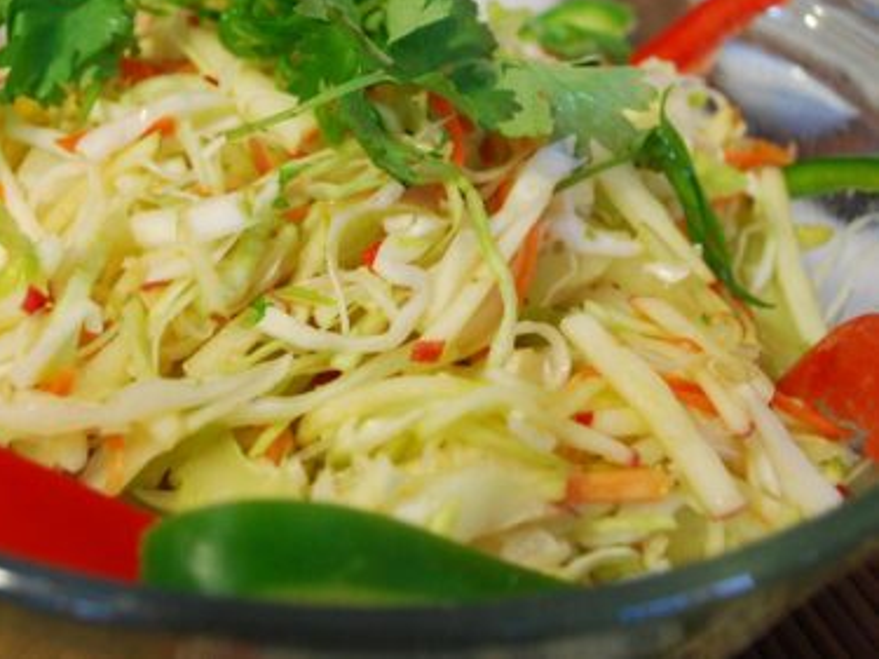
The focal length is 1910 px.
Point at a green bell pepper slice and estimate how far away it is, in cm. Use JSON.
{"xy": [324, 556], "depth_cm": 29.8}
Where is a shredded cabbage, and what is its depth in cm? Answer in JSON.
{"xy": [355, 322], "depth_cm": 37.9}
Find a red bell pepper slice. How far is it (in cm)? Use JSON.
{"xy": [720, 17], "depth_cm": 48.1}
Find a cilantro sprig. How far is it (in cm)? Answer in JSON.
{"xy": [282, 24], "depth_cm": 40.1}
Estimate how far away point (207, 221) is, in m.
0.380
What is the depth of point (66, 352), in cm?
36.5
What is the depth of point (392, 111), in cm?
39.7
